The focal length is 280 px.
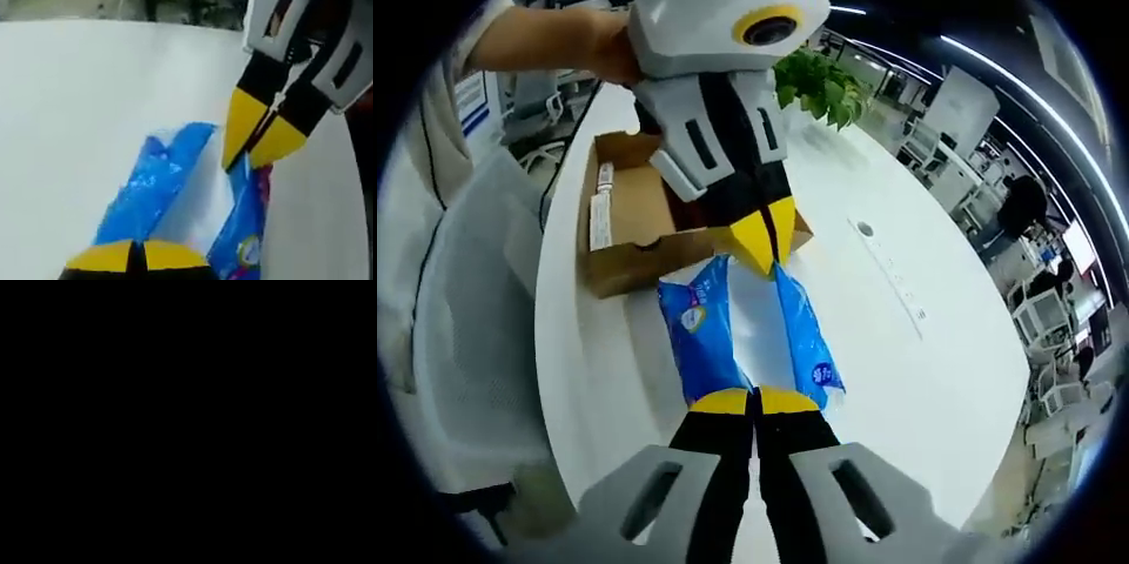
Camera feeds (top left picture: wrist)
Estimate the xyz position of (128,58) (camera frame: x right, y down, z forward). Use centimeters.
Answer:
(-10.9, -15.7, 50.6)

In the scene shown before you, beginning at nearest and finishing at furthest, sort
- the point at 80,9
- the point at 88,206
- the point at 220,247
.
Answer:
the point at 220,247
the point at 88,206
the point at 80,9

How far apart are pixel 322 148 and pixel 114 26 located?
52.6 centimetres

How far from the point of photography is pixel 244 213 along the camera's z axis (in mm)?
136

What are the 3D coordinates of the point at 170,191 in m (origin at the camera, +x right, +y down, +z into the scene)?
(-0.008, 0.028, 0.147)

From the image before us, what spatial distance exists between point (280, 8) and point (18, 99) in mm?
457

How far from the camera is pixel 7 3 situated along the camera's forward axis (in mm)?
2653

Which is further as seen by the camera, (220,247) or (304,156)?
(304,156)

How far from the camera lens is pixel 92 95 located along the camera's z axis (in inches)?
16.93

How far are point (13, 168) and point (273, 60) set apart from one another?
0.35 metres

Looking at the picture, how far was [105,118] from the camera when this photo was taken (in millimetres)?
396

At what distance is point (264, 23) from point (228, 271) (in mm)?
124

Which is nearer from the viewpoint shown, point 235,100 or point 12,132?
point 235,100

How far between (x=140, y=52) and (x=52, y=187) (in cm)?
32.7

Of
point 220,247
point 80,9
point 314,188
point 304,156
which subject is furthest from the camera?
point 80,9

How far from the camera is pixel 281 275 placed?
25.7 cm

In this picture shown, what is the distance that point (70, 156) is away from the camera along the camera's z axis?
345 mm

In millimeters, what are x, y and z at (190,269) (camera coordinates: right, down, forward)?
(3, 42, 83)

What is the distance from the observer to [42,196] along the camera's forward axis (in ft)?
0.99

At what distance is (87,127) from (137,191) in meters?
0.26

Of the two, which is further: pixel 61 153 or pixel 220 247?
pixel 61 153

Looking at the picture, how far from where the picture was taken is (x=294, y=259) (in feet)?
0.88

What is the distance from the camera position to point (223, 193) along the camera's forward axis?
156 mm
